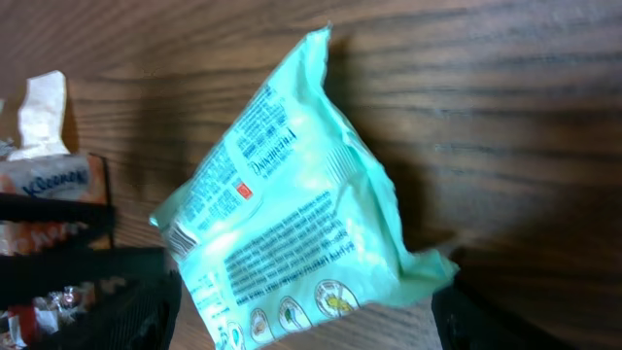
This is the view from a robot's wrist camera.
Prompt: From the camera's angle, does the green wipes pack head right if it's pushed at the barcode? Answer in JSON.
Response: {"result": "no"}

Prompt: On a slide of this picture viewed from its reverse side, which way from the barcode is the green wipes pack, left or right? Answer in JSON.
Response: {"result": "left"}

